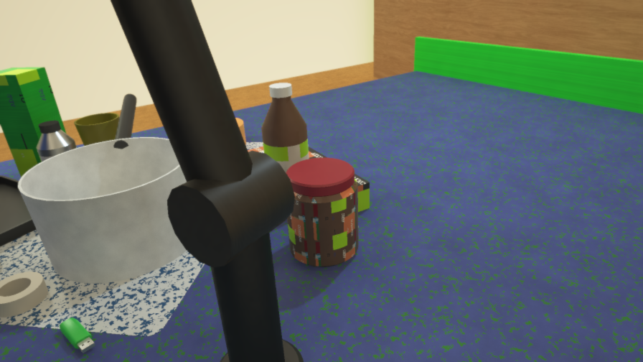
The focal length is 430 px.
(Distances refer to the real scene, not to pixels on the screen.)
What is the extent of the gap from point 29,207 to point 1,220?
24.1 centimetres

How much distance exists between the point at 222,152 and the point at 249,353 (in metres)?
0.15

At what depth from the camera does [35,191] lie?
0.55 m

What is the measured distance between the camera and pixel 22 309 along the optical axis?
472 mm

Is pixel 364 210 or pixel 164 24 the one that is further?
pixel 364 210

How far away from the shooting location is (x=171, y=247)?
542mm

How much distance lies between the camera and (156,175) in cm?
66.2

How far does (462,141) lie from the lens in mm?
873

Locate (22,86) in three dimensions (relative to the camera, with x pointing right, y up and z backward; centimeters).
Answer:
(-49.2, 15.5, -70.2)

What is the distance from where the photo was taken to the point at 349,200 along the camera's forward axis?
49.0 centimetres

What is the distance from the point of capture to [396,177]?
0.74 meters

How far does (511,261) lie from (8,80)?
2.643 feet

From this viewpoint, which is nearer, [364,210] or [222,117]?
[222,117]

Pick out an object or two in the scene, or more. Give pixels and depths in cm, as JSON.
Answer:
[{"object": "box", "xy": [26, 112], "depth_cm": 71.6}, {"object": "pot", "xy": [109, 221], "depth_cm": 48.1}, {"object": "USB stick", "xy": [77, 335], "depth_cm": 42.6}]

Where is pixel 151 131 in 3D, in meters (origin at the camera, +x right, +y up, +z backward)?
(-0.415, 0.121, -1.037)

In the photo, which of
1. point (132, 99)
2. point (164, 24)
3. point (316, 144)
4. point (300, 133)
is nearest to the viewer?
point (164, 24)

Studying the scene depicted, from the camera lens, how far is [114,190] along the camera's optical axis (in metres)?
0.66

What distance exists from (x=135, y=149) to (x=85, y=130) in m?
0.17
